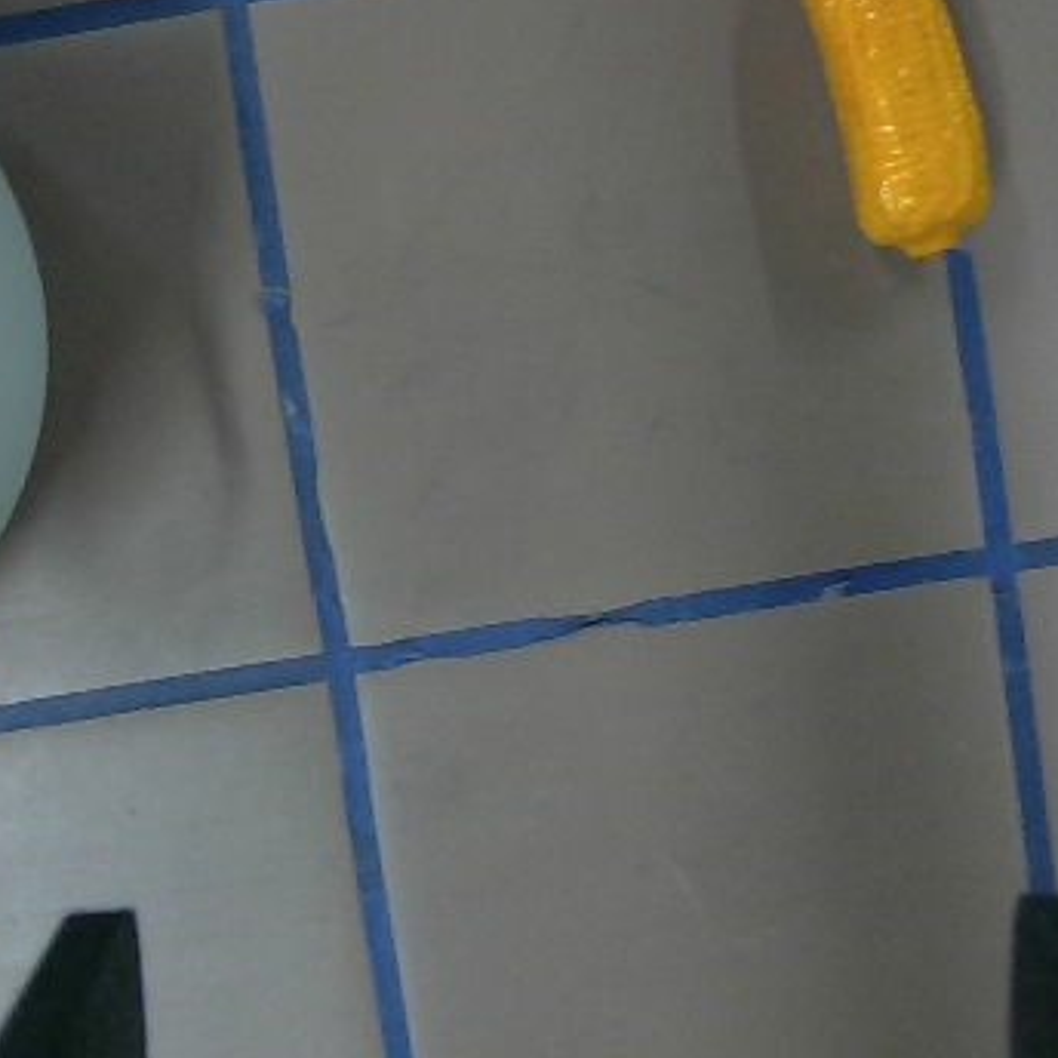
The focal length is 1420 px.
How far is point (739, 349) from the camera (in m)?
0.494
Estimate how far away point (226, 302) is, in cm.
49.3
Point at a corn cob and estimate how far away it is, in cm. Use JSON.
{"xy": [908, 121], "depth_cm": 45.1}
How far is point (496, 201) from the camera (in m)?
0.491
